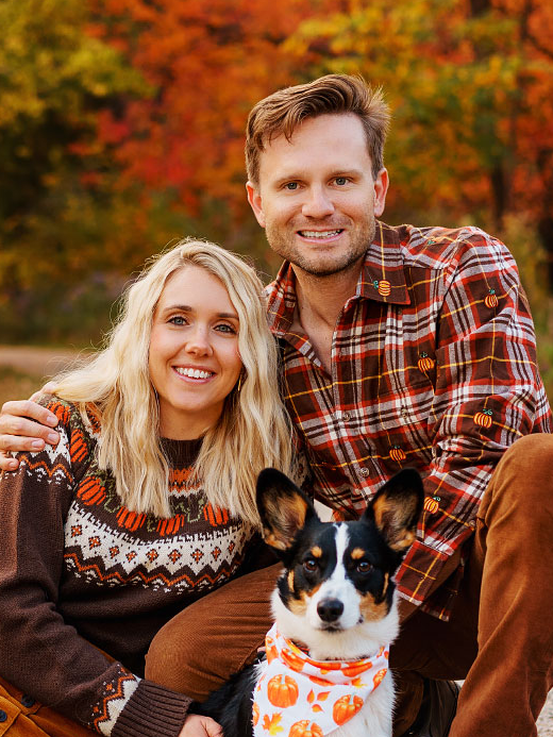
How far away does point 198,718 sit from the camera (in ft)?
9.71

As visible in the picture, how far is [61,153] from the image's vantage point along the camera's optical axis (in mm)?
19172

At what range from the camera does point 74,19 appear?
17412 millimetres

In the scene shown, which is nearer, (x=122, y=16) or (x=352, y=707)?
(x=352, y=707)

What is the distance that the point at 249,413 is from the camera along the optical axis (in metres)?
3.25

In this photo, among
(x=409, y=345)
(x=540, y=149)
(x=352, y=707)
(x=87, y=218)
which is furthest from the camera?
(x=87, y=218)

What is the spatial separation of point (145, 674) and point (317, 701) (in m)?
0.57

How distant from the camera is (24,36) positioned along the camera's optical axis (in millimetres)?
16666

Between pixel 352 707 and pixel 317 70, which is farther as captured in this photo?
pixel 317 70

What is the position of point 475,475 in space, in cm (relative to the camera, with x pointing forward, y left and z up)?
(308, -50, -27)

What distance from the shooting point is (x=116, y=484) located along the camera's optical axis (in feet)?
10.4

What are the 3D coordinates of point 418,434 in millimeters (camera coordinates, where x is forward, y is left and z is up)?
(3372, -388, -181)

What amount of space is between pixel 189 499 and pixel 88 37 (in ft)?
48.1

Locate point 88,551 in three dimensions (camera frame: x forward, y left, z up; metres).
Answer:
(3.11, 0.48, -0.47)

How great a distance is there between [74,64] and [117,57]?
1.96ft

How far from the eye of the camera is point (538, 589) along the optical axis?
9.08ft

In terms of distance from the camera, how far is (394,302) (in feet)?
11.1

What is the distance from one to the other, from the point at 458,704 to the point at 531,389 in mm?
858

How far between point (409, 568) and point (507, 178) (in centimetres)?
1106

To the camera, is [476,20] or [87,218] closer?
[476,20]

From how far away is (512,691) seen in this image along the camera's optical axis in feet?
9.02

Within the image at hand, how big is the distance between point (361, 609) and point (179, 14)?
13501mm

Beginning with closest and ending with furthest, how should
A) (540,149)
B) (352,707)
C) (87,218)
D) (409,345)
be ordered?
(352,707), (409,345), (540,149), (87,218)
